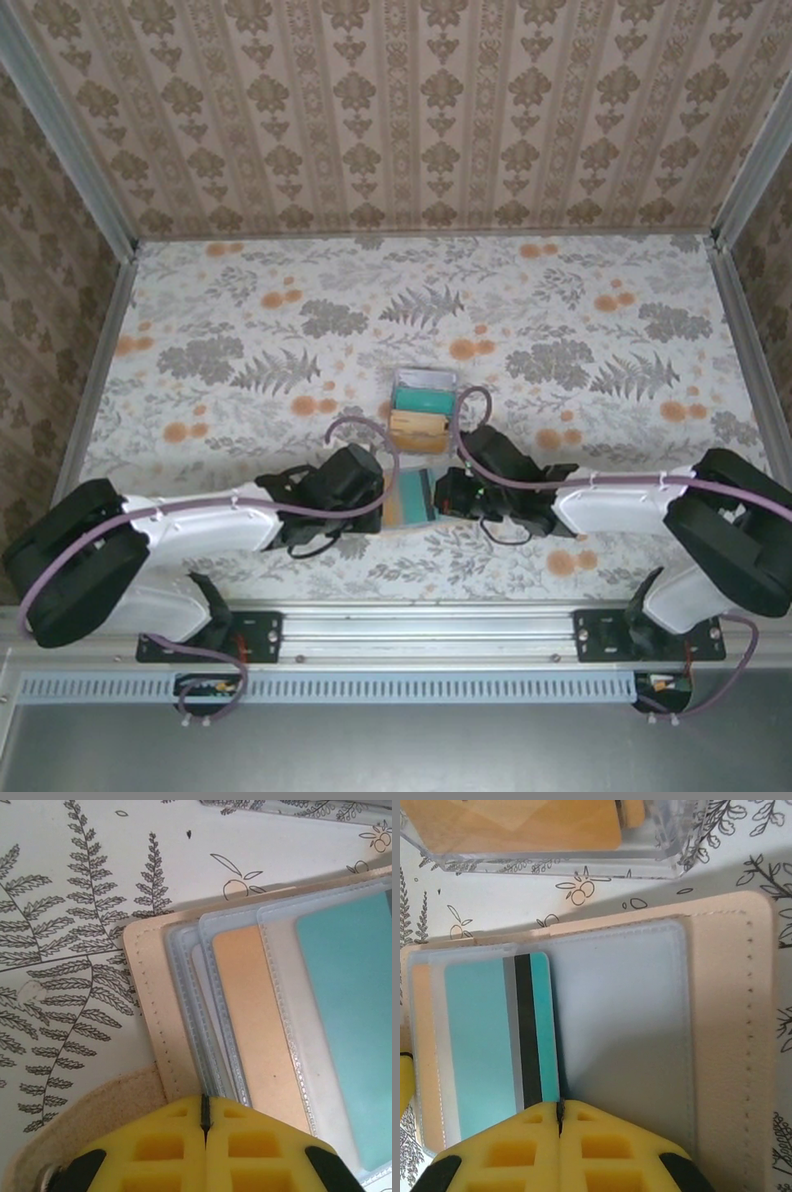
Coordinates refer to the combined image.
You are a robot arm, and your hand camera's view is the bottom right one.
Operator: sideways and vertical correction to aim the gripper at the orange-tan card at pixel [512, 824] in cm? Number only. Positive means right and down.
Robot: -1.4, -7.8
Operator: Does the end effector have to travel left to line up with the teal credit card at pixel [483, 1037]?
Robot: Yes.
Operator: Which way, up or down in its own camera frame, should the end effector shift to point directly at the teal credit card at pixel [483, 1037]?
Robot: up
